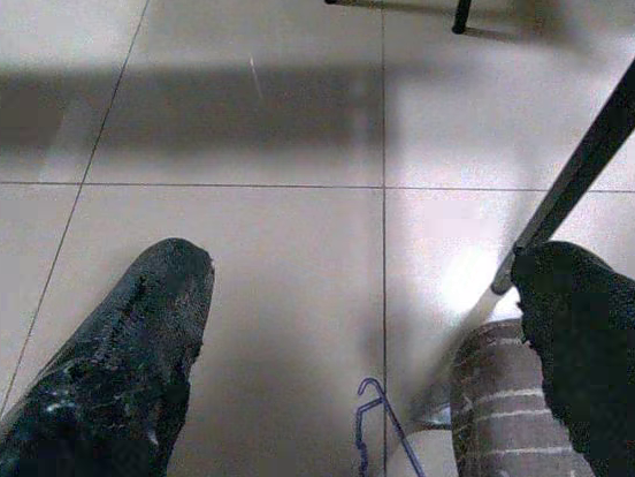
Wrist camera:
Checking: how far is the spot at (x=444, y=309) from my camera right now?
That's 683 millimetres.
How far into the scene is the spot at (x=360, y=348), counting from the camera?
Depth: 672 millimetres.
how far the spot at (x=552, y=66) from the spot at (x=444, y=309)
roughly 515 millimetres
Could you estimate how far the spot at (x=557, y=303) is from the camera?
The camera is 84 millimetres from the spot at (x=557, y=303).
